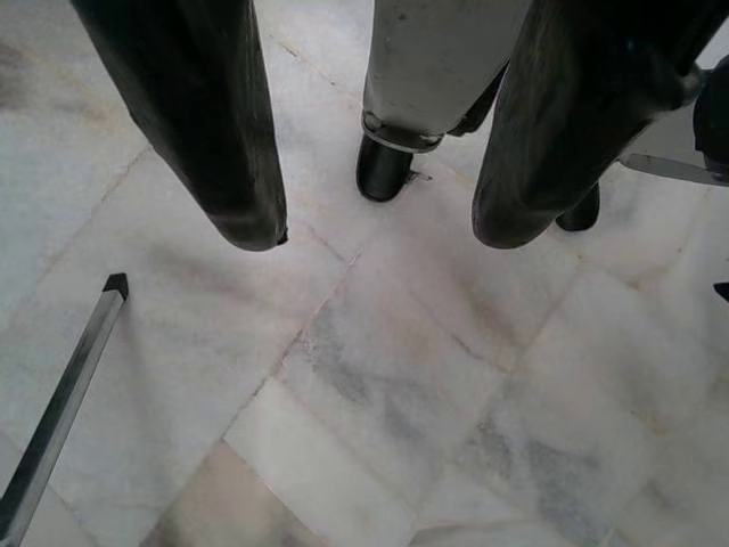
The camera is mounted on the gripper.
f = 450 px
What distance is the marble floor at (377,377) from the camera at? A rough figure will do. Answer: The camera is separated from the marble floor at (377,377) by 635 millimeters.
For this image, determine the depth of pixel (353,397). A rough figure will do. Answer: The distance between the lens and pixel (353,397) is 634 millimeters.
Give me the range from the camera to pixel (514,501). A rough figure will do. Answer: From where the picture was taken, pixel (514,501) is about 649 millimeters away.
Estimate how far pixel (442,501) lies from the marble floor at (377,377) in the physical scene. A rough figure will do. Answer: The marble floor at (377,377) and pixel (442,501) are 205 millimeters apart.
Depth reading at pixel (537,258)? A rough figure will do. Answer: The camera depth at pixel (537,258) is 638 millimeters.
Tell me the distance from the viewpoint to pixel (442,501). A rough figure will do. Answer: The distance from the camera to pixel (442,501) comes out to 644 millimeters.
